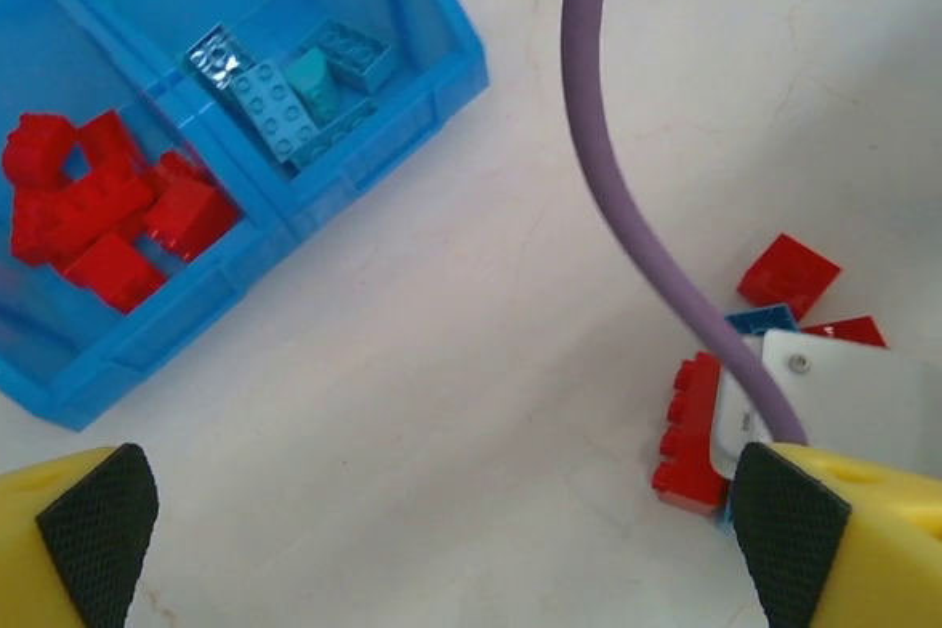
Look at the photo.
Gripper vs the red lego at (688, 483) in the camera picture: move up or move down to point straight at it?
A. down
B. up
A. down
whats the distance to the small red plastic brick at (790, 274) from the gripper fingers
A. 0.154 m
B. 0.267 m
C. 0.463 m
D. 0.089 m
B. 0.267 m
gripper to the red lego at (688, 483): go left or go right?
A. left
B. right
B. right
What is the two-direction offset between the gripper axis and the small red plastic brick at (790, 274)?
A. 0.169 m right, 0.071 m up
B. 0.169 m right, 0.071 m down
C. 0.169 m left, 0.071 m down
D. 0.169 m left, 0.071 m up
B. 0.169 m right, 0.071 m down
